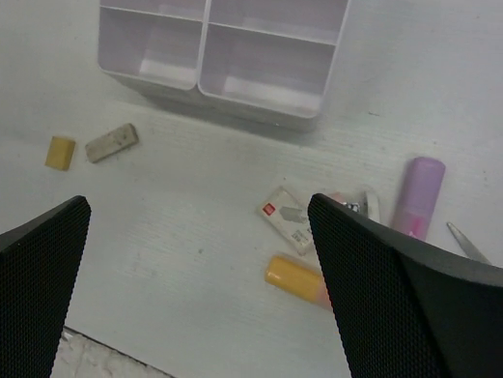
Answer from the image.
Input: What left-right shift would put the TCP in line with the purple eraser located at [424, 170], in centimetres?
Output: My estimate is 17.4 centimetres right.
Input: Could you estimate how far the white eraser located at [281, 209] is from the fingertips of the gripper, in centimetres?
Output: I estimate 18.4 centimetres.
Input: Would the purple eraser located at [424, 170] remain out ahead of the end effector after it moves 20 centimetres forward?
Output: No.
